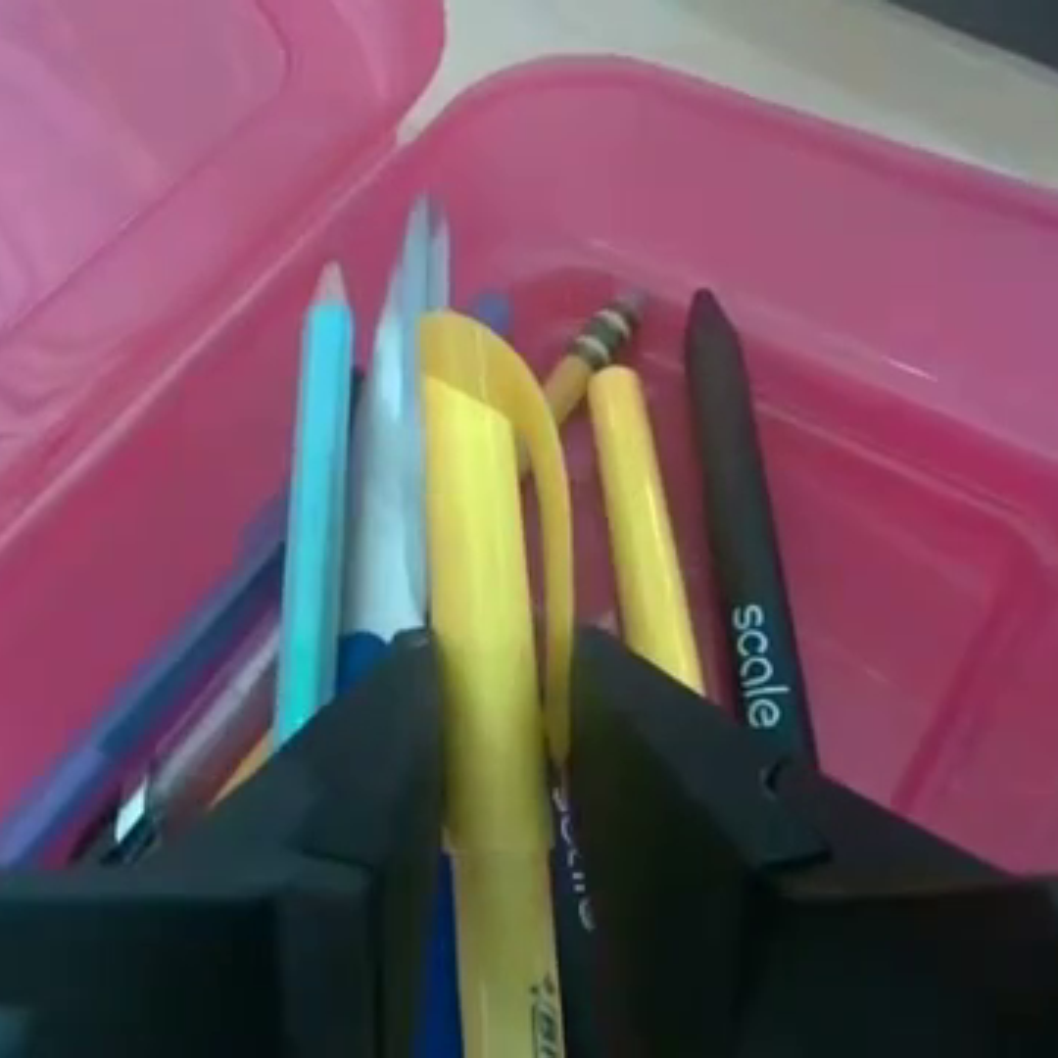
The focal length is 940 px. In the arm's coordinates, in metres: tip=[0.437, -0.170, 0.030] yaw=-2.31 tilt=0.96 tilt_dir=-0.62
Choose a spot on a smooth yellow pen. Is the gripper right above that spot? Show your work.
Smooth yellow pen: pixel (492, 559)
Where the gripper would land: (509, 683)
Gap right in the picture ≈ 0.000 m
Gap up in the picture ≈ 0.007 m
Picture right, in the arm's axes = (cos(yaw), sin(yaw)) = (cos(-2.31), sin(-2.31)) = (-0.674, -0.739)
Picture up, in the arm's axes = (-sin(yaw), cos(yaw)) = (0.739, -0.674)
Move = gap right × picture right + gap up × picture up = 0.000 × (-0.674, -0.739) + 0.007 × (0.739, -0.674) = (0.005, -0.005) m
Target = tip + move = (0.437, -0.170) + (0.005, -0.005) = (0.442, -0.175) m
Distance to move = √(0.005² + (-0.005)²) = 0.007 m
Lined up (within 0.02 m)? 0.007 < 0.02, so yes
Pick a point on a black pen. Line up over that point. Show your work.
Black pen: pixel (745, 589)
Where the gripper would land: (509, 683)
Gap right in the picture ≈ 0.033 m
Gap up in the picture ≈ 0.022 m
Picture right, in the arm's axes = (cos(yaw), sin(yaw)) = (cos(-2.31), sin(-2.31)) = (-0.674, -0.739)
Picture up, in the arm's axes = (-sin(yaw), cos(yaw)) = (0.739, -0.674)
Move = gap right × picture right + gap up × picture up = 0.033 × (-0.674, -0.739) + 0.022 × (0.739, -0.674) = (-0.006, -0.039) m
Target = tip + move = (0.437, -0.170) + (-0.006, -0.039) = (0.431, -0.209) m
Distance to move = √((-0.006)² + (-0.039)²) = 0.039 m
Lined up before moving (within 0.02 m)? 0.039 ≥ 0.02, so no
